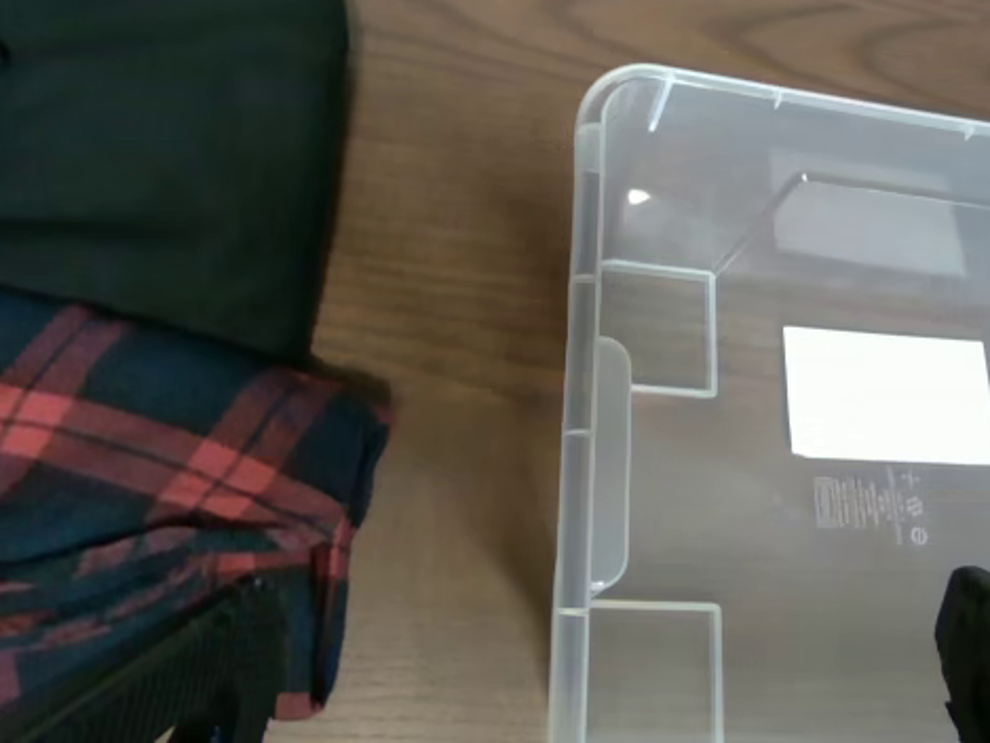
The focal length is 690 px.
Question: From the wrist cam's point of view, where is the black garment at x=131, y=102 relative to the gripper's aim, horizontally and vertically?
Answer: left 8.0 in, up 1.7 in

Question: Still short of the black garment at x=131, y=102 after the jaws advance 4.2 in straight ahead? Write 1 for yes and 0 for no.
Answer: 1

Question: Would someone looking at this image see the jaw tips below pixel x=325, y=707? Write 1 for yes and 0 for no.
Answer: 0

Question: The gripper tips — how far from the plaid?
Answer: 9.1 in

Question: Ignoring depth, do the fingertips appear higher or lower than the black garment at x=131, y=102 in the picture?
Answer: lower

